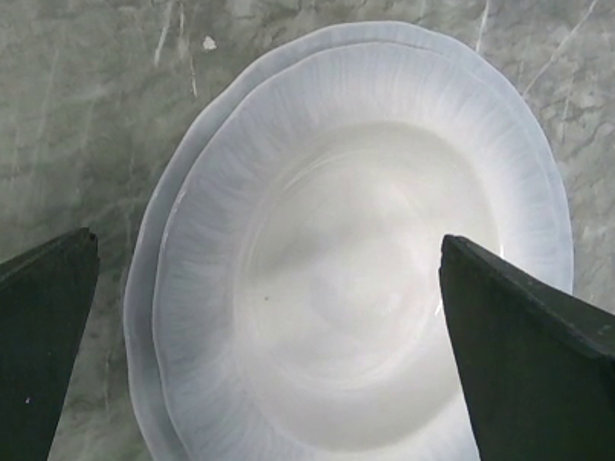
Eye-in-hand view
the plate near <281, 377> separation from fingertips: 10cm
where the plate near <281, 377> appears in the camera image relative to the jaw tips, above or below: below
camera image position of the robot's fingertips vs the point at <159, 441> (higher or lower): higher
